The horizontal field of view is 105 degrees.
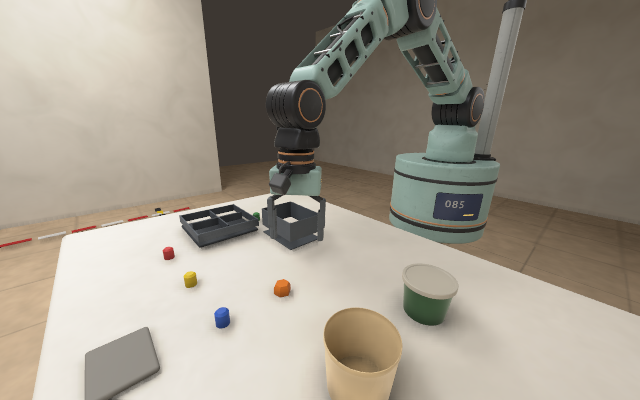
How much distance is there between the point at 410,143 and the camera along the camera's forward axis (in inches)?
187.09

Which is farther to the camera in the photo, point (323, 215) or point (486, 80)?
point (486, 80)

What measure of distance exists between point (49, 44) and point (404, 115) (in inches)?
190.38

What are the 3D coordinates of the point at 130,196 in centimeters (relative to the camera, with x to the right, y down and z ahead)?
(-236.8, -4.4, 308.2)

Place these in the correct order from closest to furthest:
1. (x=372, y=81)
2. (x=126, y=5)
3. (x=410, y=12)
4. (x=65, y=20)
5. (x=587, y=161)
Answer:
(x=410, y=12) → (x=65, y=20) → (x=126, y=5) → (x=587, y=161) → (x=372, y=81)

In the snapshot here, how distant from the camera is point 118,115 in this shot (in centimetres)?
282.0

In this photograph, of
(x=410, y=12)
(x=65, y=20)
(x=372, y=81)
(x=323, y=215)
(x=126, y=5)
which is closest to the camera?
(x=323, y=215)

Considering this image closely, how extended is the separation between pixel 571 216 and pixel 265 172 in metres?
4.867

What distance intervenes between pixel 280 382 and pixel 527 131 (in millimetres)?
4456

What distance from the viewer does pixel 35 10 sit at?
2.261 m

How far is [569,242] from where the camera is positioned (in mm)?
2411

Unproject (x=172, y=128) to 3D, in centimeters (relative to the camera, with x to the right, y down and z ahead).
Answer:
(-191.6, -92.9, 320.3)

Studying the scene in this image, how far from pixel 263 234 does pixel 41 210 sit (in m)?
3.307

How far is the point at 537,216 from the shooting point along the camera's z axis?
3.066m

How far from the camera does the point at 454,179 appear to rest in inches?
29.97

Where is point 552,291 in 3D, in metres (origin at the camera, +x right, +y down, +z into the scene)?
(0.505, 0.199, 0.536)

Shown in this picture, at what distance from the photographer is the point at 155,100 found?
3.014m

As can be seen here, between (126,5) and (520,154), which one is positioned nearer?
(126,5)

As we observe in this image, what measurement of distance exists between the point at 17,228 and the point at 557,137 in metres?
6.294

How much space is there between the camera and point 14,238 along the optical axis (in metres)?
2.273

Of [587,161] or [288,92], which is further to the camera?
[587,161]

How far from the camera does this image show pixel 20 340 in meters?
1.256

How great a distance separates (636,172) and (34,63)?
21.020 ft
